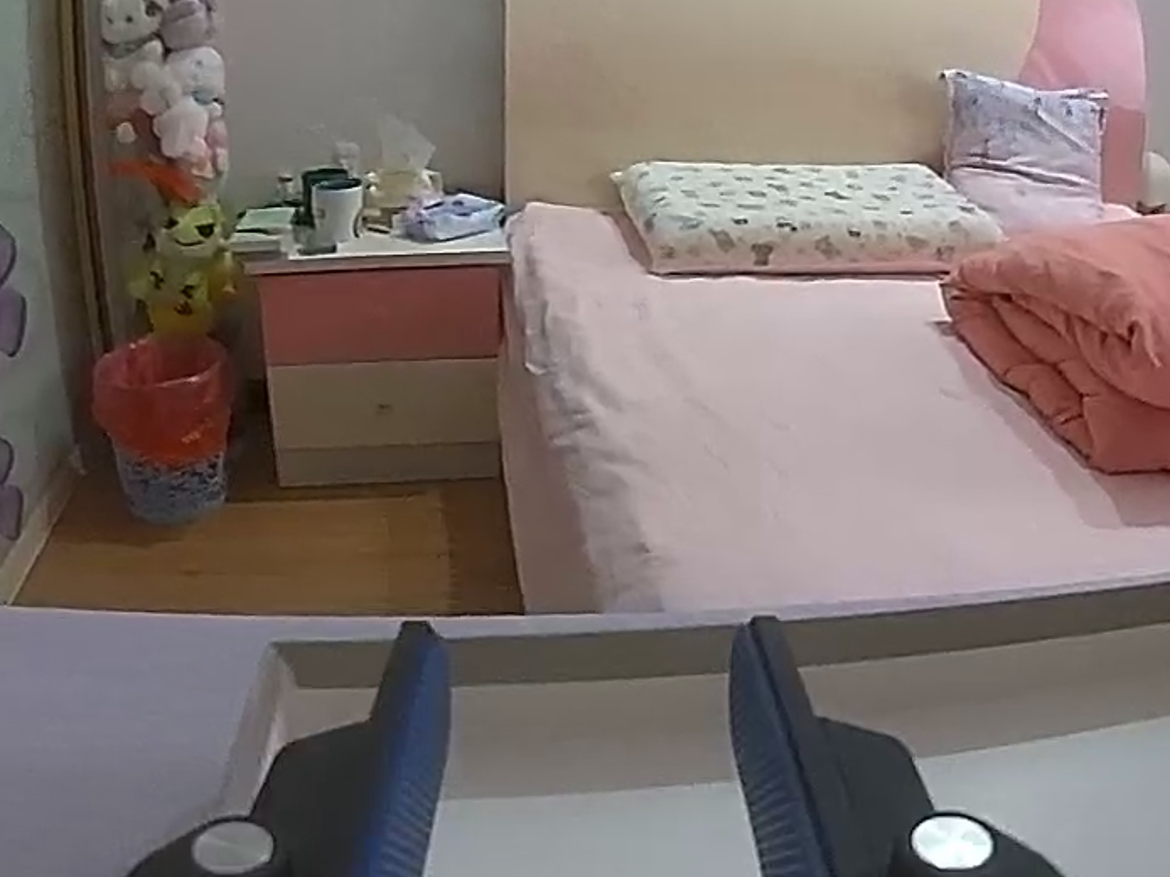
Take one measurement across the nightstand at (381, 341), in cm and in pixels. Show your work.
True span ≈ 46.1 cm
Endpoints: (376, 233), (389, 480)
Span in pixels = √((389 - 376)² + (480 - 233)²) = 247 px
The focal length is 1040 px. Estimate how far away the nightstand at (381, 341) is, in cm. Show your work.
Depth = focal length · true span / span in pixels = 1040 · 46.1 / 247 = 194.1 cm
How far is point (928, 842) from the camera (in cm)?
7.6
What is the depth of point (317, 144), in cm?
201.4
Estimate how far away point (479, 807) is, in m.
0.244
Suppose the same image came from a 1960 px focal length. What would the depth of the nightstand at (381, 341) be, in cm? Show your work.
Depth = focal length · true span / span in pixels = 1960 · 46.1 / 247 = 365.8 cm
